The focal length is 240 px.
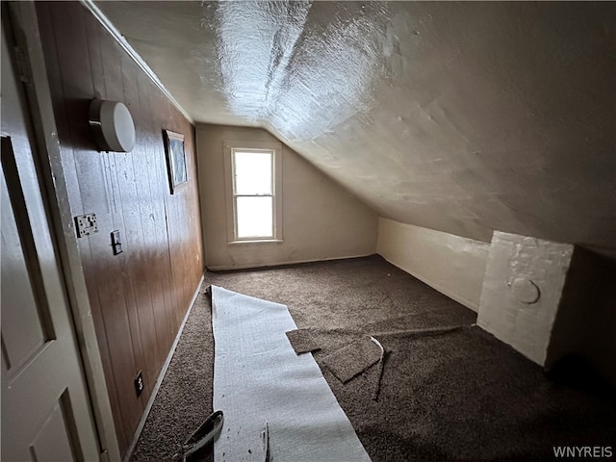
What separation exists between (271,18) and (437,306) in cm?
275

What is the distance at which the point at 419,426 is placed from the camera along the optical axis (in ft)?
4.22

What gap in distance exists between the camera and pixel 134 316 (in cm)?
129

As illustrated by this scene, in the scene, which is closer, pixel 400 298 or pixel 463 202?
pixel 463 202

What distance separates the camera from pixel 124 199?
1.22m

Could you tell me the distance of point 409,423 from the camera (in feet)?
4.27

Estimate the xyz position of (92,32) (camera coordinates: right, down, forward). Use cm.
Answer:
(-89, -82, 100)

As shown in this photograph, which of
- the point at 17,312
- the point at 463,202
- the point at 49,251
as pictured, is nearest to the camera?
the point at 17,312

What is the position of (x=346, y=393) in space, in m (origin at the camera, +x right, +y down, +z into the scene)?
(0.24, 1.01, 1.50)

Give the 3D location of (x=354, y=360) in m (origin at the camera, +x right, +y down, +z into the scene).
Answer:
(0.34, 0.95, 1.76)

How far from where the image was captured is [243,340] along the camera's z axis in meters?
1.98

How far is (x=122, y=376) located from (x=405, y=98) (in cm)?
191

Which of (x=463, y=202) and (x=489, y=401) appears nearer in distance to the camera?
(x=489, y=401)

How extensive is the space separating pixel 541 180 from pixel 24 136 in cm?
198

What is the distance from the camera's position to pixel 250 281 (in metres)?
3.15

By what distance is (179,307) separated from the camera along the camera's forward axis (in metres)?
2.09

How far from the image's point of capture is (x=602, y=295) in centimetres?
163

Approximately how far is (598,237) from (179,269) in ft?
9.49

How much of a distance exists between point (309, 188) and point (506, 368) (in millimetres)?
2877

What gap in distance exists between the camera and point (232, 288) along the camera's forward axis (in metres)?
2.94

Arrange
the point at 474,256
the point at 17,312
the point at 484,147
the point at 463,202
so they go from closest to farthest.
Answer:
the point at 17,312 < the point at 484,147 < the point at 463,202 < the point at 474,256

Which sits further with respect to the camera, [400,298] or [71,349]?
[400,298]

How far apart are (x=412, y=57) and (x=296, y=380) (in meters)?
1.85
